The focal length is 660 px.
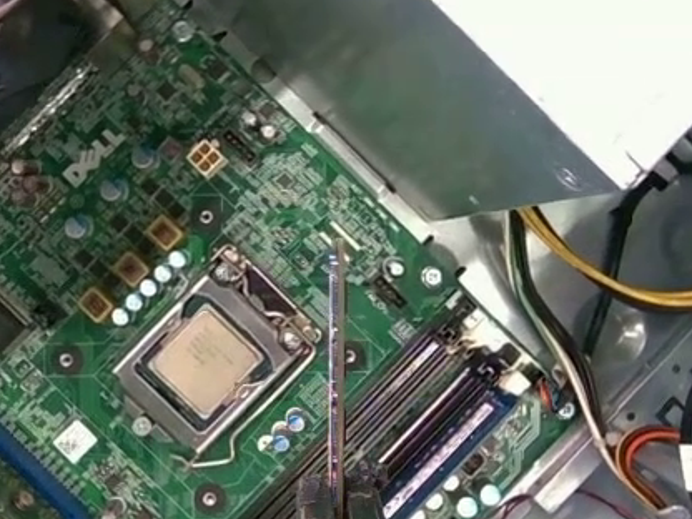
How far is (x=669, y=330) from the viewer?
0.907 ft

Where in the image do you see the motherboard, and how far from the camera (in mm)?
[100,270], 243 mm

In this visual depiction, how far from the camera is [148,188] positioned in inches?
9.62

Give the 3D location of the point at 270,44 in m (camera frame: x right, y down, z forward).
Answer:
(-0.026, -0.074, 0.223)

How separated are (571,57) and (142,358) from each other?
0.184m

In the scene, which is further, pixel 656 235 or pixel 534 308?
pixel 656 235

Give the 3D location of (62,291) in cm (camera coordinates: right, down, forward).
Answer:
(-10.7, 1.2, 24.2)

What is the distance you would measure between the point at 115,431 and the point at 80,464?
0.72 inches

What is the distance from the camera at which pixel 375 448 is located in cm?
24.8

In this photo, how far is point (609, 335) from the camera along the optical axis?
0.275 metres

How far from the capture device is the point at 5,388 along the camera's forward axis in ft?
0.786

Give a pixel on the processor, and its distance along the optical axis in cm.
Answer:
(202, 363), 24.1 cm

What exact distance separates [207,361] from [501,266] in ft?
0.397

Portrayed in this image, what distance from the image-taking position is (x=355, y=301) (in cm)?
25.3

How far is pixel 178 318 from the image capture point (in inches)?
9.47

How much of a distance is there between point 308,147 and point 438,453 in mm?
121

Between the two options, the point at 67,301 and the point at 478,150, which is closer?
the point at 478,150

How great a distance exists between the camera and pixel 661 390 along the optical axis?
10.68 inches

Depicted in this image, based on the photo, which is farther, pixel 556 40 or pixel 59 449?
pixel 59 449
